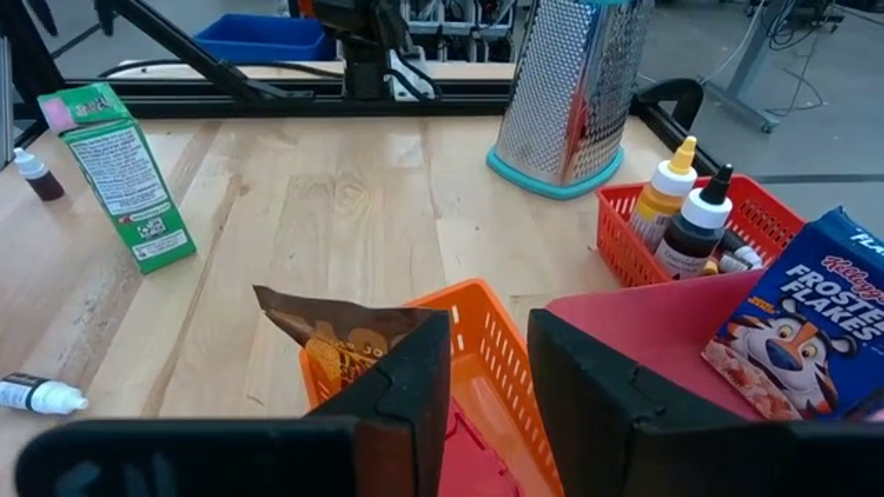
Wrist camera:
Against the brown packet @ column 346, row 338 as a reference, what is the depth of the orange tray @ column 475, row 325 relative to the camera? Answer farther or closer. farther
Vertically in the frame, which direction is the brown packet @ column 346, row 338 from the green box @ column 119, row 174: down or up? down
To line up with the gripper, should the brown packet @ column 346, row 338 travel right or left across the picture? right
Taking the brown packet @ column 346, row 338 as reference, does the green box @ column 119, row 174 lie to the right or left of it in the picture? left
